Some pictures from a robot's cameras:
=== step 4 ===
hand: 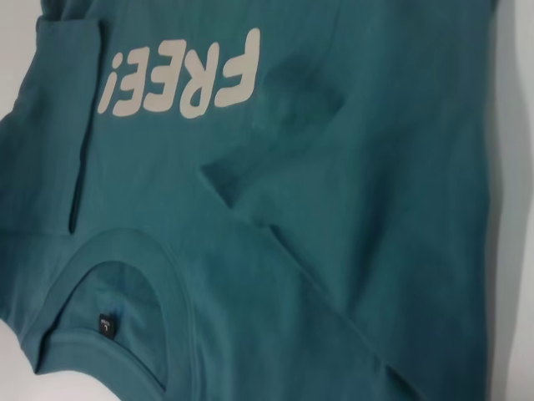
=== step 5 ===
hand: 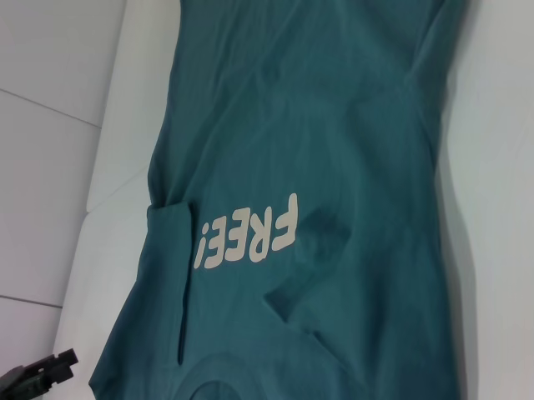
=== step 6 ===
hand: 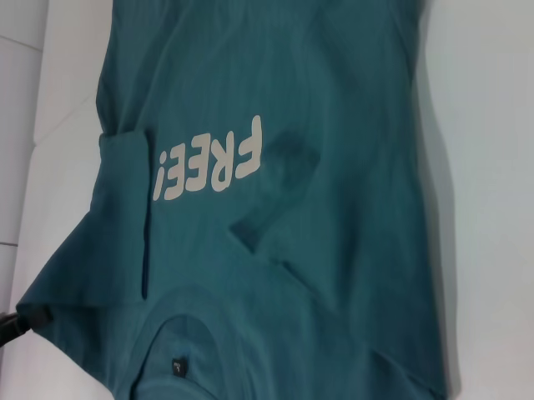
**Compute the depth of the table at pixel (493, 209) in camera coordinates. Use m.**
0.242 m

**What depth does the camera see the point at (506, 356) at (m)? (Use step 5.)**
0.250 m

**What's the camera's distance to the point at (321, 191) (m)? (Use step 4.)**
0.231 m

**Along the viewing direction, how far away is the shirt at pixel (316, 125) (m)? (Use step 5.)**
0.434 m

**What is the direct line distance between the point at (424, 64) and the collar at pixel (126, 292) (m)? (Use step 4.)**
0.236 m

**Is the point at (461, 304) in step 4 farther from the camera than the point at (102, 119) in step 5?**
no

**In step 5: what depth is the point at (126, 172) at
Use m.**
0.891 m

